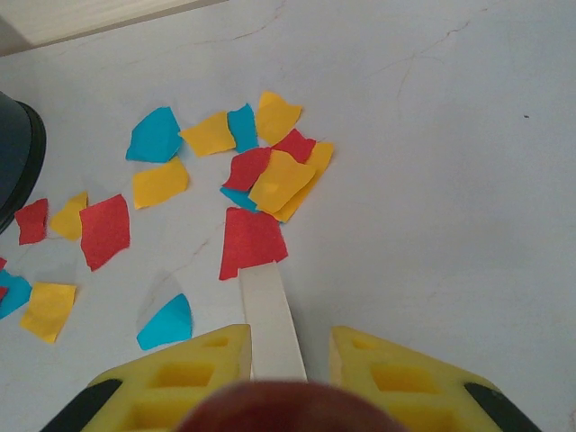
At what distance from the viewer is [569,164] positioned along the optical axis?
0.24m

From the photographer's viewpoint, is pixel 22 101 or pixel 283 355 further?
pixel 22 101

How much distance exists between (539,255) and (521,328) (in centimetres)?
4.9

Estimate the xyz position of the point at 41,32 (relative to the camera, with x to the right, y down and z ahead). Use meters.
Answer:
(-0.336, -0.252, 0.481)

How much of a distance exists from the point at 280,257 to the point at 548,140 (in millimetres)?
213

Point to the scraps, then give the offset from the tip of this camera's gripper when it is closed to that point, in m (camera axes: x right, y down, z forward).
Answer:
(253, 238), offset (-0.028, -0.016, 0.191)

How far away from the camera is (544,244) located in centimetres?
22.8

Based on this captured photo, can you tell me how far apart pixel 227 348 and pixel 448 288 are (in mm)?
198

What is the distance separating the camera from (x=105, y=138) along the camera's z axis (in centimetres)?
38.1

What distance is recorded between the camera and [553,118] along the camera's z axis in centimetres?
25.8

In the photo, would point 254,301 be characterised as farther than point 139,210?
No

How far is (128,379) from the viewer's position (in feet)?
0.21

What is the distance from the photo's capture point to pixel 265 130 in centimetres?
32.6

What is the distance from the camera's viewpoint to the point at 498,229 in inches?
9.41

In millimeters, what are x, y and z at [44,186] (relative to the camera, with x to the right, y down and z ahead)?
(-260, -31, 377)

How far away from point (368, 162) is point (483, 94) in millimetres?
107

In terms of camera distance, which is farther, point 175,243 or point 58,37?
point 58,37

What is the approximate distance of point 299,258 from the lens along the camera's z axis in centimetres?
26.9
